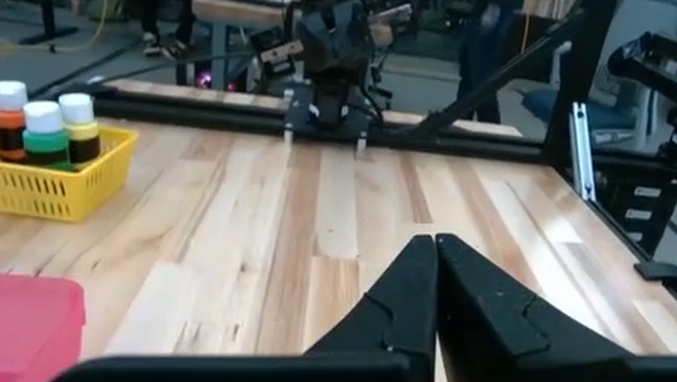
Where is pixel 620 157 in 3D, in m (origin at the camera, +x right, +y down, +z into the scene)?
(0.473, -0.055, 0.768)

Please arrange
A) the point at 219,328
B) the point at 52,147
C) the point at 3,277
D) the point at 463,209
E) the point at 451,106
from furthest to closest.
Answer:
the point at 451,106 → the point at 463,209 → the point at 52,147 → the point at 219,328 → the point at 3,277

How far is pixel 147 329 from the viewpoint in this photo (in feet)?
1.22

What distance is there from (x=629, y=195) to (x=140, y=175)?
28.61 inches

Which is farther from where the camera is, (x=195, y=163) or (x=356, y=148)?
(x=356, y=148)

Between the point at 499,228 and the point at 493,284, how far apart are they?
0.50 metres

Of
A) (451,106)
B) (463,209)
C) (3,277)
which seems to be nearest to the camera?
(3,277)

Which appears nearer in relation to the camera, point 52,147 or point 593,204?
point 52,147

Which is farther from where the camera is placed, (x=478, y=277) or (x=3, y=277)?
(x=3, y=277)

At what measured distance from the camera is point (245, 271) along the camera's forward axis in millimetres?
442

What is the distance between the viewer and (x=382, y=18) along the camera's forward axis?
53.2 cm

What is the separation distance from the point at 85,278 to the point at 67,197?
0.09 m

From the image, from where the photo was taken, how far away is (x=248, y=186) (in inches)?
22.99

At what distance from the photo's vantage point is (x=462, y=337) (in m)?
0.08

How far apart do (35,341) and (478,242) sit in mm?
395

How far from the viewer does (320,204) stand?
563 mm

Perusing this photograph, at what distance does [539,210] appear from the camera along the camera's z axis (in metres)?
0.61

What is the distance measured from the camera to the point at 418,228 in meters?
0.54

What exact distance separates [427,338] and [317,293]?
0.37 meters

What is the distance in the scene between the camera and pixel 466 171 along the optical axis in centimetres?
69.6

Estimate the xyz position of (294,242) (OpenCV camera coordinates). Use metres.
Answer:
(-0.041, 0.050, 0.491)

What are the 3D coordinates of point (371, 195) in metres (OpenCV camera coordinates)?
(0.042, 0.005, 0.595)

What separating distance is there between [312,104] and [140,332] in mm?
442
